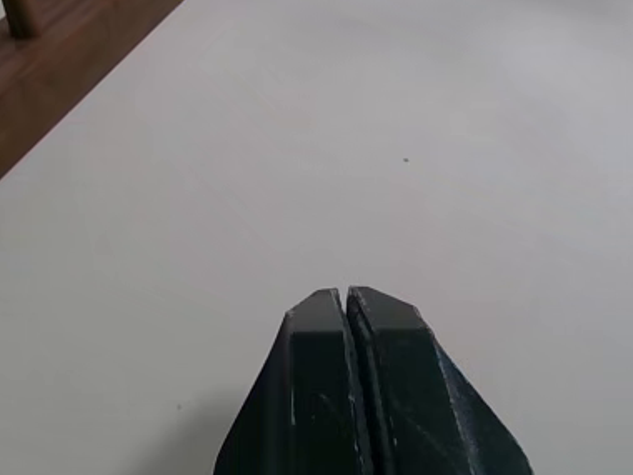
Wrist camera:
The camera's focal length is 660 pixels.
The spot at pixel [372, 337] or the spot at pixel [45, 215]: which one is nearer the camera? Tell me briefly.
The spot at pixel [372, 337], by the look of it.
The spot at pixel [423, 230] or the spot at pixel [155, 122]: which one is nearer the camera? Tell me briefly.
The spot at pixel [423, 230], by the look of it.
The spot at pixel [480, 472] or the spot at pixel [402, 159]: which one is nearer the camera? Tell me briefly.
The spot at pixel [480, 472], by the look of it.
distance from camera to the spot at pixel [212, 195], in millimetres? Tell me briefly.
Maybe 163 mm.
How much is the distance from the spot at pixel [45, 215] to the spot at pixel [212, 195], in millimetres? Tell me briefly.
Looks like 40 mm.
